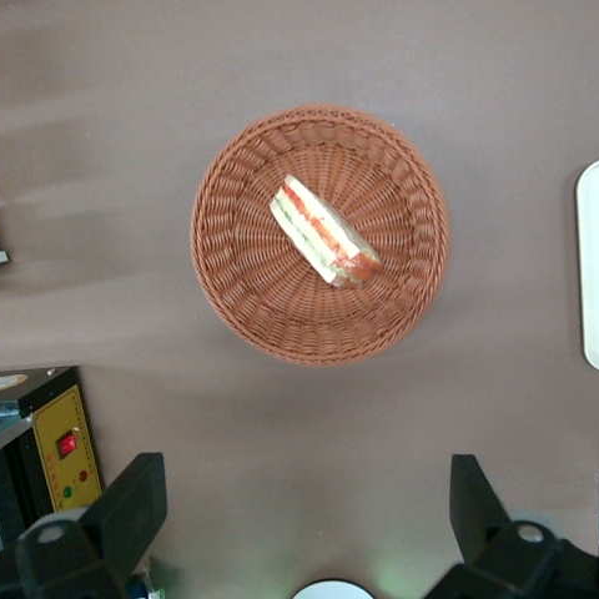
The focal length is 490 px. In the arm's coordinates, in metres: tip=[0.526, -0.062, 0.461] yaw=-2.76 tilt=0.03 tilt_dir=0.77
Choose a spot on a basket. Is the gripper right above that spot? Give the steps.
Basket: at (231, 300)
Where the gripper would land: (347, 284)
Error right in the image ≈ -0.138 m
Error up in the image ≈ -0.015 m
Image right, in the arm's axes = (cos(yaw), sin(yaw)) = (cos(-2.76), sin(-2.76)) = (-0.928, -0.372)
Image up, in the arm's axes = (-sin(yaw), cos(yaw)) = (0.372, -0.928)
Move = error right × image right + error up × image up = -0.138 × (-0.928, -0.372) + (-0.015) × (0.372, -0.928) = (0.122, 0.065) m
Target = tip + move = (0.526, -0.062) + (0.122, 0.065) = (0.648, 0.003) m
Length of the move = √(0.122² + 0.065²) = 0.138 m
Lined up (within 0.02 m)? 0.138 ≥ 0.02, so no
